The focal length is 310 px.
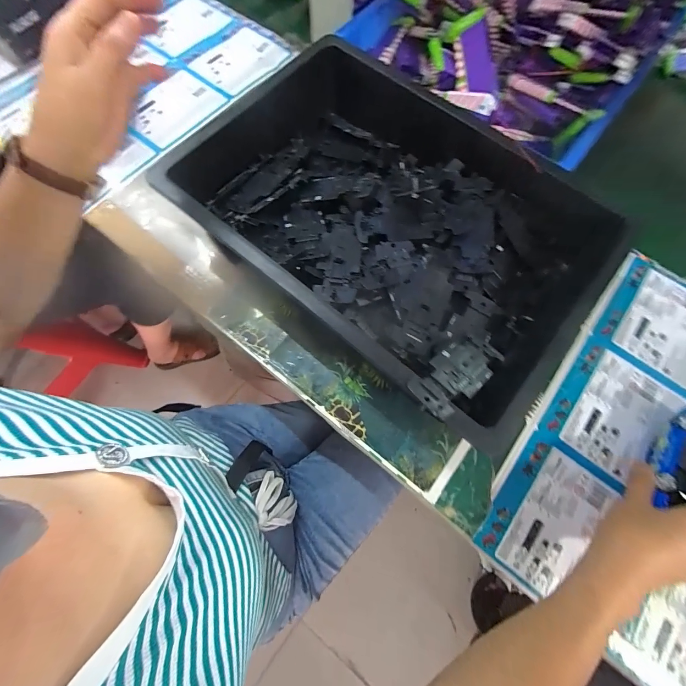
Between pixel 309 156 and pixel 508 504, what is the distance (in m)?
0.481

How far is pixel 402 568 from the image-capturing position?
39.91 inches

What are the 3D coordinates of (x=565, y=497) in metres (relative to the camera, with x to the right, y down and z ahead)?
(0.243, 0.168, 0.340)

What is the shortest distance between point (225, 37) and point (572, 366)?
766mm

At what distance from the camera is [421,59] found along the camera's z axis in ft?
1.540

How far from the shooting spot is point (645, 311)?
409mm

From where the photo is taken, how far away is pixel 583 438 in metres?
0.359

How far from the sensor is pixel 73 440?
217 millimetres

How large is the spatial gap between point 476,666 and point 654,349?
1.343ft

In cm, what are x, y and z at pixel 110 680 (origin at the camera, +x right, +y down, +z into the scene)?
(-10.5, 15.2, 14.1)

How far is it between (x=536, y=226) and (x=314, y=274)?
0.287m

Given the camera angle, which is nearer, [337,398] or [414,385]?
[414,385]

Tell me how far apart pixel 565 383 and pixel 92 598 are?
17.94 inches

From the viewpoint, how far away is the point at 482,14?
374 millimetres

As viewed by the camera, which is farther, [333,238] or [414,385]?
[333,238]

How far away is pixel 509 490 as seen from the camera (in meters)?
0.341

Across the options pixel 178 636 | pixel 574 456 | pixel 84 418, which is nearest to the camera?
pixel 178 636

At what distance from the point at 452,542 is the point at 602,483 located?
89.6 centimetres

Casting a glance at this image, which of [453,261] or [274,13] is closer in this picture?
[453,261]

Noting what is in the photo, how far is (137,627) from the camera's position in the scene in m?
0.158

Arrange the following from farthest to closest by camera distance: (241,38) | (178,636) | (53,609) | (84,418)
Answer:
1. (241,38)
2. (84,418)
3. (178,636)
4. (53,609)

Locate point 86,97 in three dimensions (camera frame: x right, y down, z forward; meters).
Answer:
(-0.192, -0.183, 0.233)

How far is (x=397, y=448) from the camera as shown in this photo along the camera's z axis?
35.3cm
